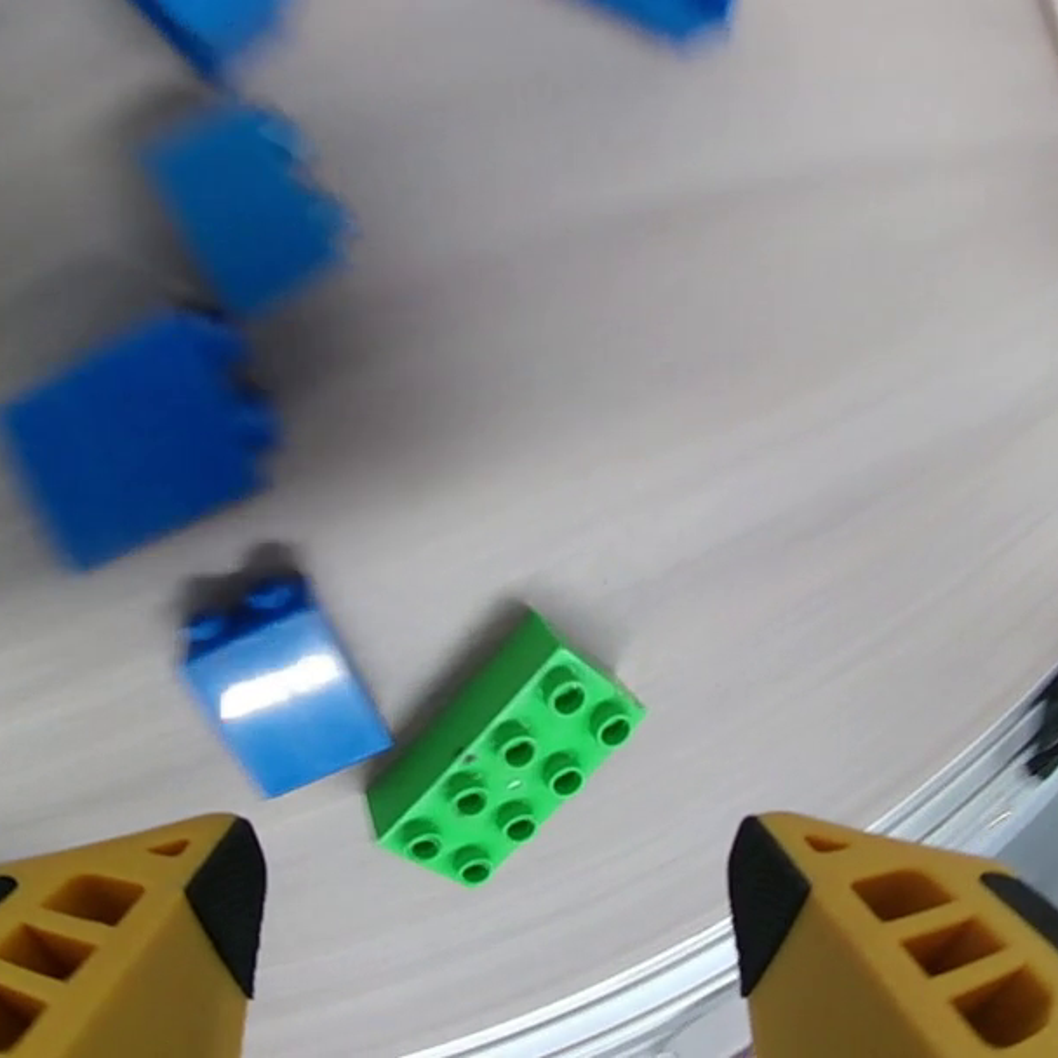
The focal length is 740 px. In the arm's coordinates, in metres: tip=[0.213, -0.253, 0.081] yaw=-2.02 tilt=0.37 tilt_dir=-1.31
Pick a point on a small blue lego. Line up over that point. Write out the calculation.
Small blue lego: at (282, 688)
Spot straight below the gripper: (386, 661)
Offset right in the image ≈ -0.024 m
Offset up in the image ≈ 0.003 m
Image right, in the arm's axes = (cos(yaw), sin(yaw)) = (cos(-2.02), sin(-2.02)) = (-0.434, -0.901)
Image up, in the arm's axes = (-sin(yaw), cos(yaw)) = (0.901, -0.434)
Move = offset right × image right + offset up × image up = -0.024 × (-0.434, -0.901) + 0.003 × (0.901, -0.434) = (0.013, 0.020) m
Target = tip + move = (0.213, -0.253) + (0.013, 0.020) = (0.226, -0.233) m
Distance to move = √(0.013² + 0.020²) = 0.024 m
Lined up before moving (within 0.02 m)? 0.024 ≥ 0.02, so no
